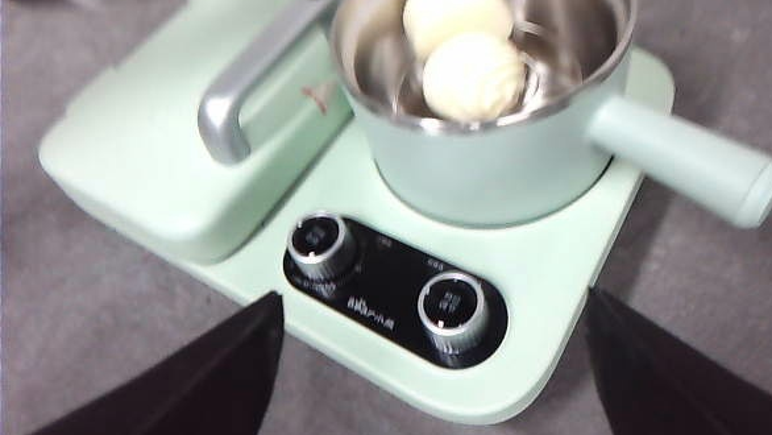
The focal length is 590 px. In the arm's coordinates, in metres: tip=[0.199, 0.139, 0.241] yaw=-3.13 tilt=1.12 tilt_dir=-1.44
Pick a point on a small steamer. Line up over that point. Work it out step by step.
Small steamer: at (488, 135)
Going straight down, the gripper lands: below the image
Gap right in the image ~ 0.006 m
Gap up in the image ~ 0.128 m
Image right, in the arm's axes = (cos(yaw), sin(yaw)) = (cos(-3.13), sin(-3.13)) = (-1.000, -0.012)
Image up, in the arm's axes = (-sin(yaw), cos(yaw)) = (0.012, -1.000)
Move = gap right * image right + gap up * image up = 0.006 * (-1.000, -0.012) + 0.128 * (0.012, -1.000) = (-0.004, -0.128) m
Goal = tip + move = (0.199, 0.139) + (-0.004, -0.128) = (0.195, 0.011) m
Distance to move = sqrt((-0.004)**2 + (-0.128)**2) = 0.128 m
Lined up before moving (within 0.02 m)? 0.128 >= 0.02, so no
